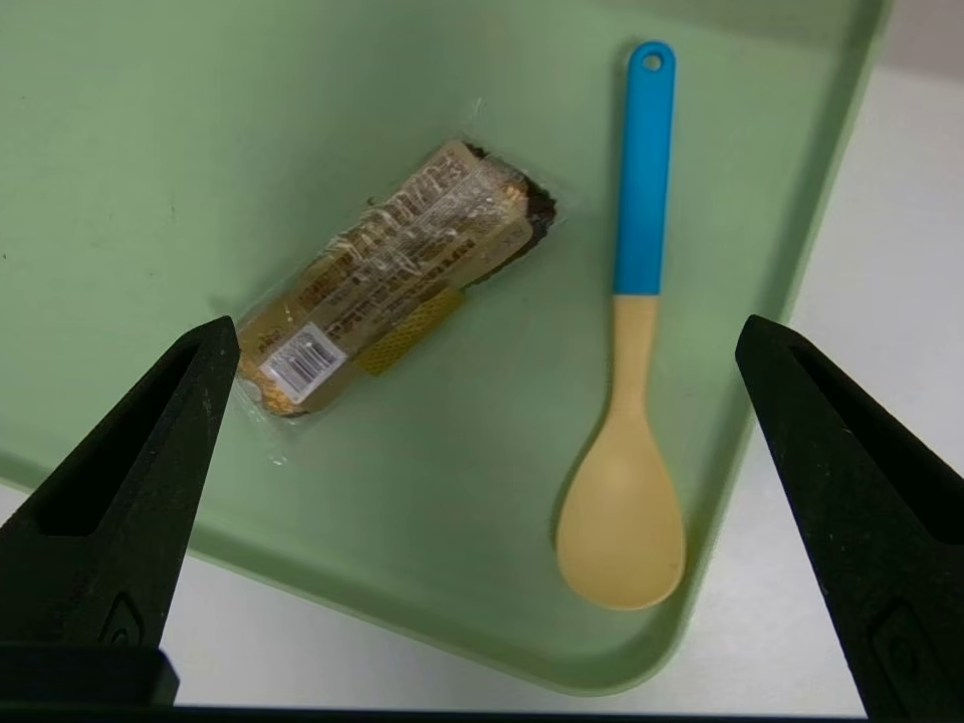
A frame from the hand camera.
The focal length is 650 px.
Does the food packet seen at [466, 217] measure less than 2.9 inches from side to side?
Yes.

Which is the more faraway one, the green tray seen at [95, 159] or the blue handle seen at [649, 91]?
The green tray, I'd say.

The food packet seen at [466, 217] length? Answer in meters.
Maybe 0.115 meters.

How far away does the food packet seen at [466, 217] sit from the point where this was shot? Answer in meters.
Close to 0.198 meters.

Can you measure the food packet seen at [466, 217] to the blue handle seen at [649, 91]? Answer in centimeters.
It's about 6.9 centimeters.

